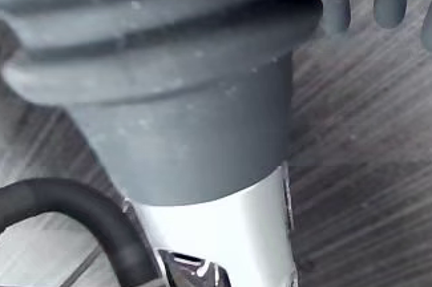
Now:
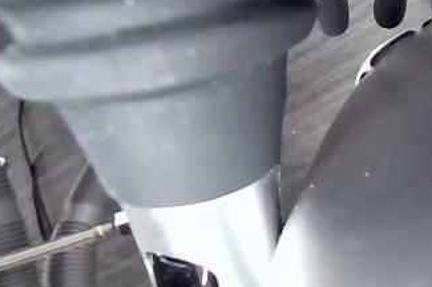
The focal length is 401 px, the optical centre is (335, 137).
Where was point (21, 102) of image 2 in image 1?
hidden
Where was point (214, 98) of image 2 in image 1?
moved
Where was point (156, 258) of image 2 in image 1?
on the gripper
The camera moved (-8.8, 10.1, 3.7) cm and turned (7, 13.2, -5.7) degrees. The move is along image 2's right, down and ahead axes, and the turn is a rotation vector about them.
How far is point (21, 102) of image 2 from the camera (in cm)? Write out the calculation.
Match in image 1: hidden, so can't triangulate
Depth by eye ~ 75.3 cm
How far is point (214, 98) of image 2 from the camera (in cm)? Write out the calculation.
Match in image 1: it moved, so can't triangulate
Depth by eye ~ 4.2 cm
